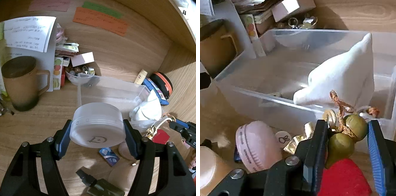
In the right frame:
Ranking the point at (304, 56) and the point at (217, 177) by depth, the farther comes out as the point at (304, 56).
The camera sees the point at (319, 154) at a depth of 8.5 cm.
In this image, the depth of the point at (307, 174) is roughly 7.4 cm.
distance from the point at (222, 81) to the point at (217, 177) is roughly 15.8 cm
